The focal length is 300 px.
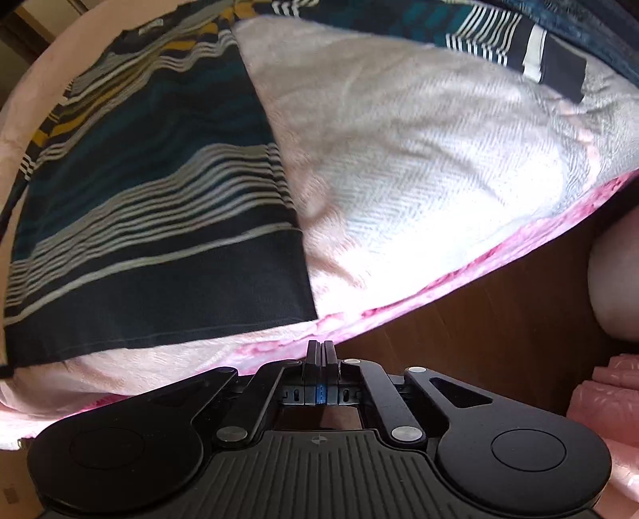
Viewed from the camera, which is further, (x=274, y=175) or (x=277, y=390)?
(x=274, y=175)

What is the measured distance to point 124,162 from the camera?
0.254 m

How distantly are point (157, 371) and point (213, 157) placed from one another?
0.641ft

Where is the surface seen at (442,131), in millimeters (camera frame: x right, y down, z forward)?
(102, -125, 217)

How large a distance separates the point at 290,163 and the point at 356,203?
0.215 ft

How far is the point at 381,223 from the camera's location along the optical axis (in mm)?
217

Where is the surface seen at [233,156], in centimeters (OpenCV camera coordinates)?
(-7.7, -10.3, 23.0)

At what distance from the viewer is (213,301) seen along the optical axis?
8.58 inches

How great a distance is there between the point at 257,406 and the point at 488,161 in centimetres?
24.4

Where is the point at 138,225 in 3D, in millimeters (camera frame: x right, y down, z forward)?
(-175, -50, 240)

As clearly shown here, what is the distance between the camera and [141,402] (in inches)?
2.48

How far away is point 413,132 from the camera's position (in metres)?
0.222

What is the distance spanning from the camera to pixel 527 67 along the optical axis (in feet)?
0.719

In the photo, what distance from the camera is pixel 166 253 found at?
230 millimetres

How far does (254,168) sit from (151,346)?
173 millimetres

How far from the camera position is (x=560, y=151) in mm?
197

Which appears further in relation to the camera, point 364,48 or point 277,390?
point 364,48

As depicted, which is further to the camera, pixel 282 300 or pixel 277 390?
pixel 282 300

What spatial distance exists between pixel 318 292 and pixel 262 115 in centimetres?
16.8

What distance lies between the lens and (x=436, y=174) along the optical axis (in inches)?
8.39

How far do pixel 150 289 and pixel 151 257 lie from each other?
2.8 centimetres
